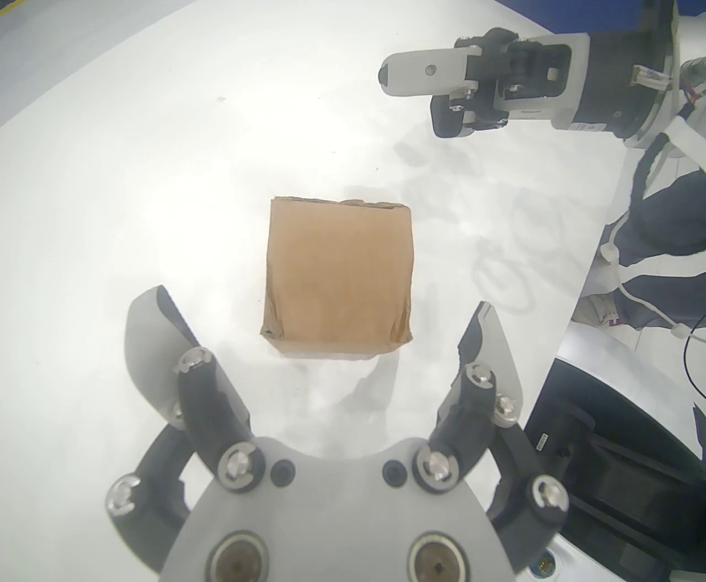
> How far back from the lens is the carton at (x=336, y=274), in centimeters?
12.3 centimeters.
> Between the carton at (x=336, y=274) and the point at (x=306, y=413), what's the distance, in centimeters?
12.2 centimeters.
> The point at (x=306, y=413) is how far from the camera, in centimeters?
19.2 centimeters.
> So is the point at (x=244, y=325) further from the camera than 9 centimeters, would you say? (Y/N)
Y.
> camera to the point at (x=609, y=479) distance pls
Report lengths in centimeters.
48.6 centimeters.
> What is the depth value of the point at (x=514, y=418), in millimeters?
78 millimeters.
